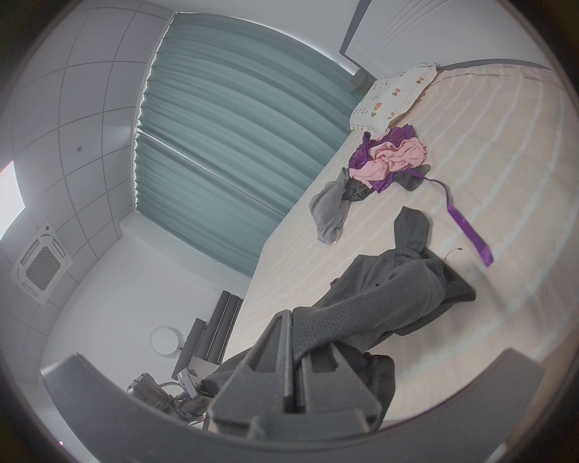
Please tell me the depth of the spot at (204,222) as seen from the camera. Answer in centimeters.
227.0 centimeters
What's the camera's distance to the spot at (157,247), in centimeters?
226.3 centimeters
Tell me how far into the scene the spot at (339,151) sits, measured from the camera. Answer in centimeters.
112.5 centimeters
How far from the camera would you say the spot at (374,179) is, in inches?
17.6 inches
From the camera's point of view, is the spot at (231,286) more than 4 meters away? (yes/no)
no
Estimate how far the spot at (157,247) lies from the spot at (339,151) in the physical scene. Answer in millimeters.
3110 millimeters
